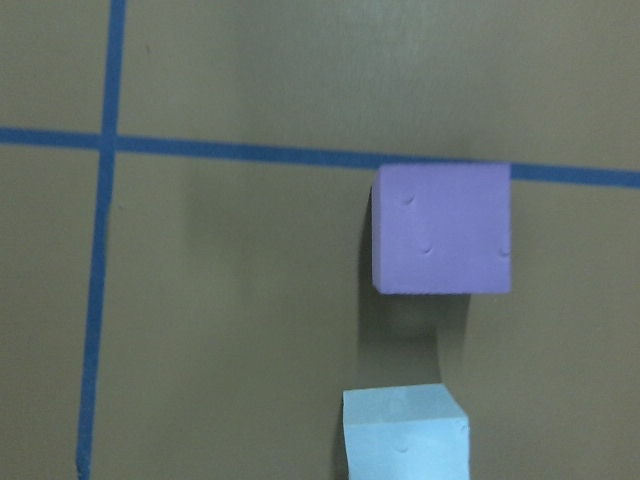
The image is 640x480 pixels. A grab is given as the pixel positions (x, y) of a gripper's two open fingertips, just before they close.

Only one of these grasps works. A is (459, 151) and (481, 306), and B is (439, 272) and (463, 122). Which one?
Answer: A

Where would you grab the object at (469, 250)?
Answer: [[424, 302], [435, 160]]

